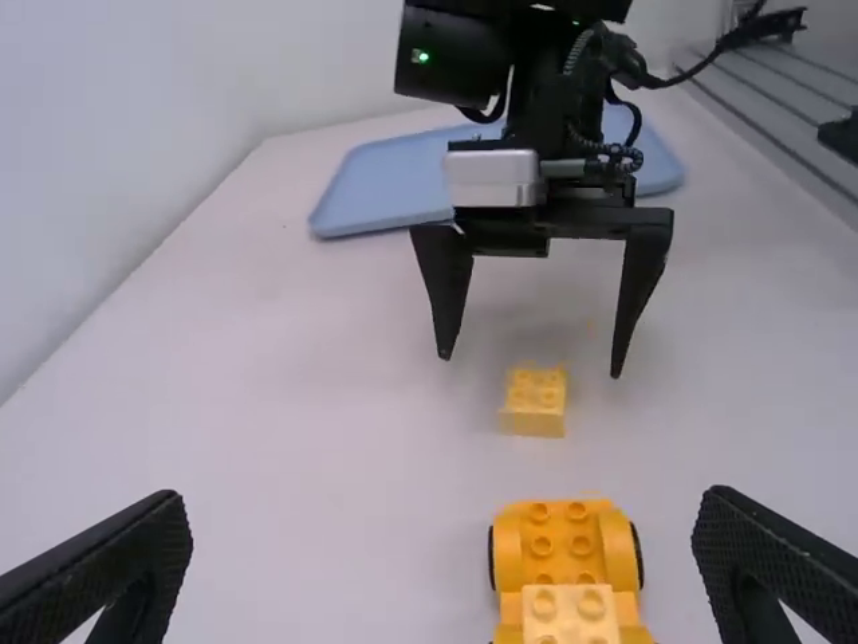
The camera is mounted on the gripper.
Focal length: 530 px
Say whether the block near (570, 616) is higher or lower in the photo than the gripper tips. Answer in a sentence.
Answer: In the photo, the block near (570, 616) appears lower than the gripper tips.
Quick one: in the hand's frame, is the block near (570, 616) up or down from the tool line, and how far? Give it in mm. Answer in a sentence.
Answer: Move the gripper 95 millimetres down.
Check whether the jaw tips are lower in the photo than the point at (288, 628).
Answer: No.
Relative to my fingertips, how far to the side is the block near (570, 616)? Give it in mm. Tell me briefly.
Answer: Something like 44 millimetres right.
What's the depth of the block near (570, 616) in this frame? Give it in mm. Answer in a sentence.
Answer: It's 179 millimetres away.
